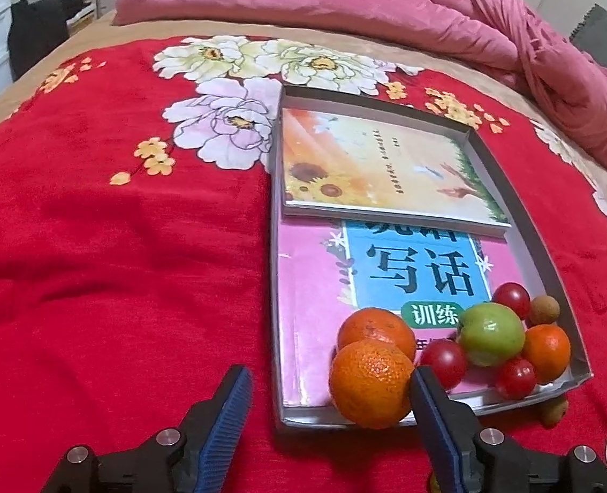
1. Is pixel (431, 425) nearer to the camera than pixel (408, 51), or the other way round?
Pixel (431, 425)
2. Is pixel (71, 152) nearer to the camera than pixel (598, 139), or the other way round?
Pixel (71, 152)
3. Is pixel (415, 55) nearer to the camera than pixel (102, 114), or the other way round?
Pixel (102, 114)
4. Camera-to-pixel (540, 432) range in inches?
6 inches
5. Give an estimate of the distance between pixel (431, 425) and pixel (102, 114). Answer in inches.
14 inches
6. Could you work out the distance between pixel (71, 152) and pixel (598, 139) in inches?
35 inches
